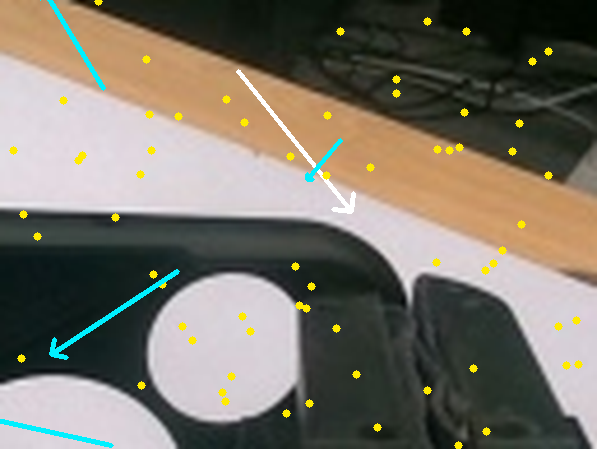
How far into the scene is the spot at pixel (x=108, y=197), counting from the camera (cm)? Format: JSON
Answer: {"estimate_cm": 39.7}
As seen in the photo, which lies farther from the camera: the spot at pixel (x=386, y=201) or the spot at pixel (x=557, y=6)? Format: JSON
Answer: {"estimate": "spot at pixel (x=557, y=6)"}
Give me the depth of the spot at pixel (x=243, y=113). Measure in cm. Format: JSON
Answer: {"estimate_cm": 49.7}
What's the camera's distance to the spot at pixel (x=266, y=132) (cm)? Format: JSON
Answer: {"estimate_cm": 48.7}
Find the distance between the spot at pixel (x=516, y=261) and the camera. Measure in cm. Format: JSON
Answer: {"estimate_cm": 39.6}
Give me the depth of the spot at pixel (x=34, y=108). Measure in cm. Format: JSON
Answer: {"estimate_cm": 44.3}
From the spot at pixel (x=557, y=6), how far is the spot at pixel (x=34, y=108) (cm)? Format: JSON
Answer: {"estimate_cm": 185.1}
